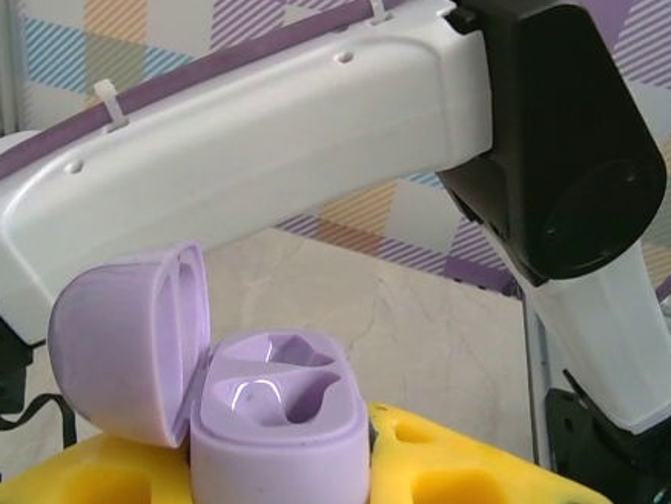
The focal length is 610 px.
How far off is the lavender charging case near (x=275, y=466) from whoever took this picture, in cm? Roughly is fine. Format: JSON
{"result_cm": 6}
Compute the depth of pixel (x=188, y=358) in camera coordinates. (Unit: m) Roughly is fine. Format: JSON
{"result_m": 0.08}
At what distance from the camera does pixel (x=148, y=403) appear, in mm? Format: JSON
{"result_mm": 63}
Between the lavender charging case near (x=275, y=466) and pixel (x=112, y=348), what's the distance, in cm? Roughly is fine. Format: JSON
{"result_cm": 2}
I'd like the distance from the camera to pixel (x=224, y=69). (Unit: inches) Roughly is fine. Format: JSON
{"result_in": 8}
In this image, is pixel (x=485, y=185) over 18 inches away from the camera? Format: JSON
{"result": false}
